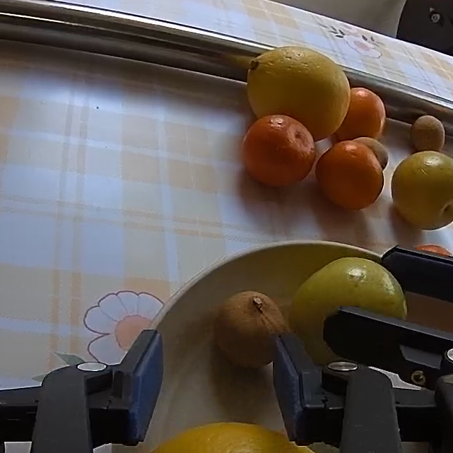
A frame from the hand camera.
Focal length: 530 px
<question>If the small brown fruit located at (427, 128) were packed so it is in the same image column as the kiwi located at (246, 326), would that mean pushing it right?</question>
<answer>No.</answer>
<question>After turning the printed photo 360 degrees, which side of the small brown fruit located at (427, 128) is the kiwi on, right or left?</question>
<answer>Left.</answer>
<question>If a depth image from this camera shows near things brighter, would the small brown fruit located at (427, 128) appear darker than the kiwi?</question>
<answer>Yes.</answer>
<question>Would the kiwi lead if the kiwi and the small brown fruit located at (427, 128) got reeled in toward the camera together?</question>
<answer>Yes.</answer>
